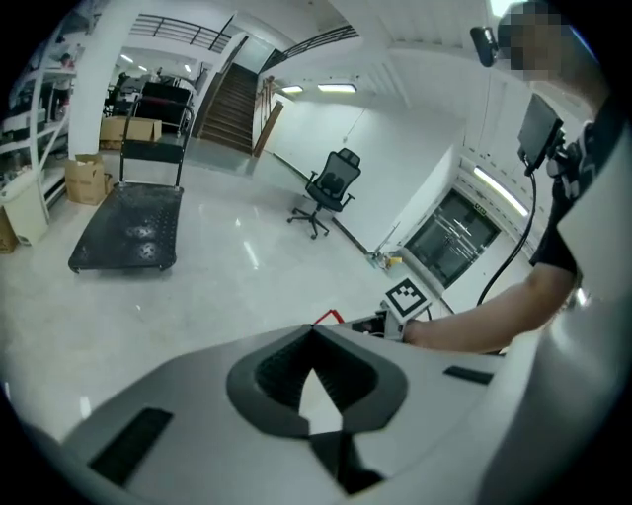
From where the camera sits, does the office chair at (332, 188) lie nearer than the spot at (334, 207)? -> no
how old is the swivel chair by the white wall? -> I can't tell the chair's age from a photo.
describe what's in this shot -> A fisheye view over a gripper shows a bright indoor space with a glossy floor, a black platform cart, cardboard boxes, a black swivel chair, a staircase, and a person at right with an arm reaching toward a device with a black-and-white marker.
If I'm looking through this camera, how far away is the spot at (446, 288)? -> 11.4 ft
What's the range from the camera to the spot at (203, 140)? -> 6.7 ft
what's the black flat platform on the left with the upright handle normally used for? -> It's a platform cart, normally used for moving boxes or other heavy loads around.
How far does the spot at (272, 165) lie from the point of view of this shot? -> 9.7 ft
